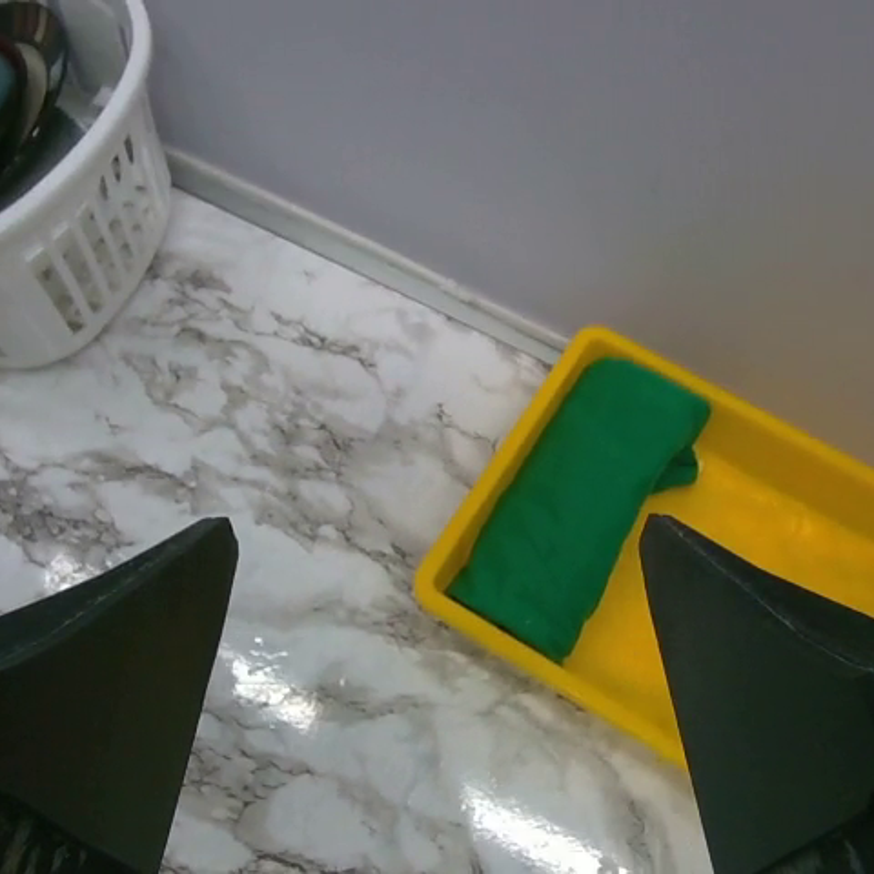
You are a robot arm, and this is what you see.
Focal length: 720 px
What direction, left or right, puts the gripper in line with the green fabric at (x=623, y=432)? I'd say right.
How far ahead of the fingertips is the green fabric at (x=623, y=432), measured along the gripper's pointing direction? 24.0 cm or so.
